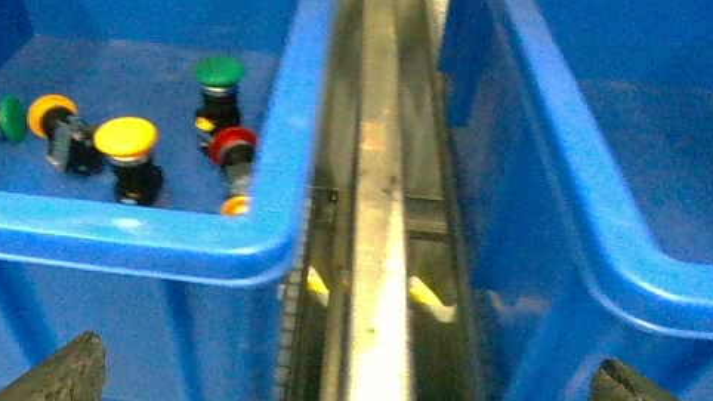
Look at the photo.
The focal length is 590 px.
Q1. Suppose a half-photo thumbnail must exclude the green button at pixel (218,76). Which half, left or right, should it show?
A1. right

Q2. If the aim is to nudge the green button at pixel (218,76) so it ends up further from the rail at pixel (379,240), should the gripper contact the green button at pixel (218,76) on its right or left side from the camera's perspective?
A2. right

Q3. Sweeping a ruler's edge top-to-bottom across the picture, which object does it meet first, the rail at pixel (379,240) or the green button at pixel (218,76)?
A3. the green button

